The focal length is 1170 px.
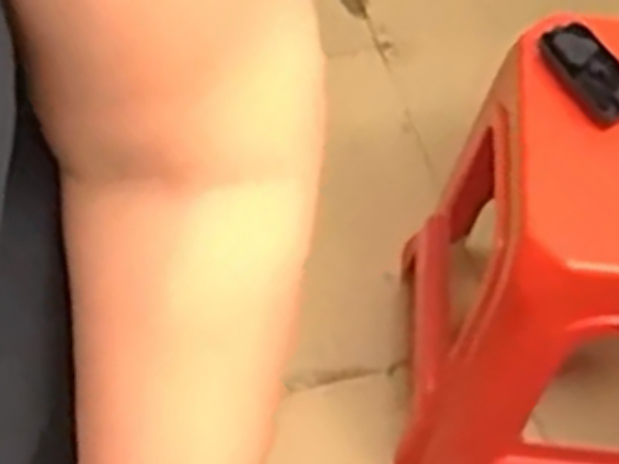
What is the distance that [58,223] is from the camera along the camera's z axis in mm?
377

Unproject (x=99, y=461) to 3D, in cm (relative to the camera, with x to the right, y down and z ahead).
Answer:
(-6.6, 7.2, 36.9)

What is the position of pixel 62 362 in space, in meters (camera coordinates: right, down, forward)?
(-0.081, 0.043, 0.384)

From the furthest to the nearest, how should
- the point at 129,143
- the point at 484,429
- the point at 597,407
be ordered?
1. the point at 597,407
2. the point at 484,429
3. the point at 129,143

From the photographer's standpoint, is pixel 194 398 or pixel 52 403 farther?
pixel 52 403

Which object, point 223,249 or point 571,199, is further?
point 571,199

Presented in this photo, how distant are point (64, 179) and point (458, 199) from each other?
1.04 meters

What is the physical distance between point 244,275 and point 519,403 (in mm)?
855

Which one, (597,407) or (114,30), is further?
(597,407)

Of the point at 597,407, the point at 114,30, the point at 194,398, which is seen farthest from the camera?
the point at 597,407

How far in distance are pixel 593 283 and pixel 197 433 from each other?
667 millimetres

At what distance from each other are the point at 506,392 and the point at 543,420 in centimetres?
29.0

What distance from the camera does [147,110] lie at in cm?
29.5

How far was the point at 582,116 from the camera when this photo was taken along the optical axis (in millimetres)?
1051

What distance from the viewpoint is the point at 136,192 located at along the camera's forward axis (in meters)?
0.33

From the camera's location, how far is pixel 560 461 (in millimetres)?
1160

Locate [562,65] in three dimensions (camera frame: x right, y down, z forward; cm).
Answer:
(22.8, -15.0, 106.2)

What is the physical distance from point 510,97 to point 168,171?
2.774ft

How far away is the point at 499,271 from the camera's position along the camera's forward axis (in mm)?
1094

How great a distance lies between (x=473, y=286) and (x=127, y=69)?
129.8 cm

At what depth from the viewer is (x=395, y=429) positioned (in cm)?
142.3

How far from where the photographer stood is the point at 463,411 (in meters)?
1.23

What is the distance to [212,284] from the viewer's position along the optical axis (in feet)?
1.09
